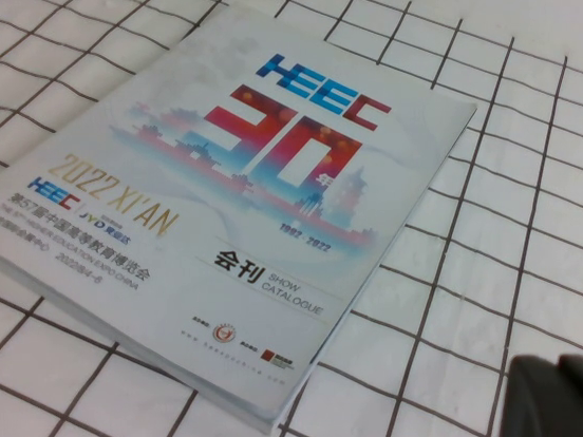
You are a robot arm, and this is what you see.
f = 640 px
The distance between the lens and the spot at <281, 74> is 18.7 inches.
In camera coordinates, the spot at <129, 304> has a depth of 13.1 inches.
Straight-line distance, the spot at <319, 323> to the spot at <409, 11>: 13.5 inches.
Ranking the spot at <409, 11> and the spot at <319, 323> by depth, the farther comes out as the spot at <409, 11>.
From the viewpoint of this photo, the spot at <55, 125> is 16.5 inches away.
